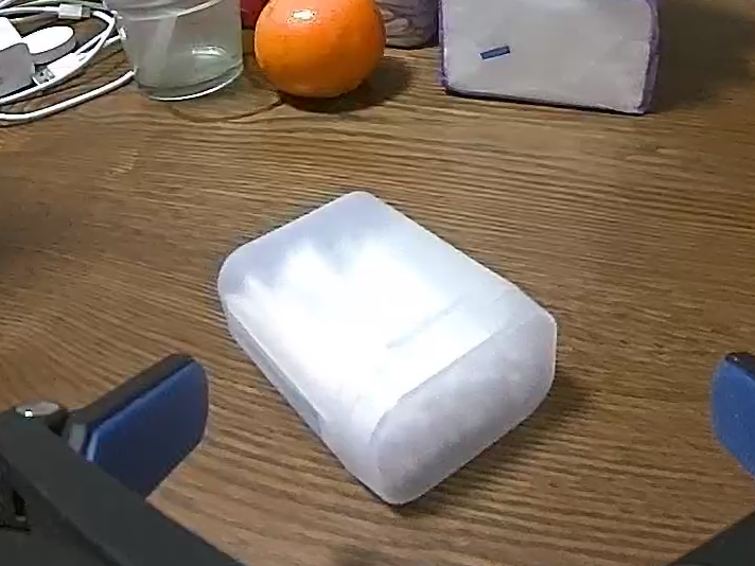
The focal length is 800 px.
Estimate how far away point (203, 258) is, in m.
0.292
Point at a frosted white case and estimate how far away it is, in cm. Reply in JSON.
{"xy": [385, 338], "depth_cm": 20.2}
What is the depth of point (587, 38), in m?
0.353
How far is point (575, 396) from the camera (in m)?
0.233
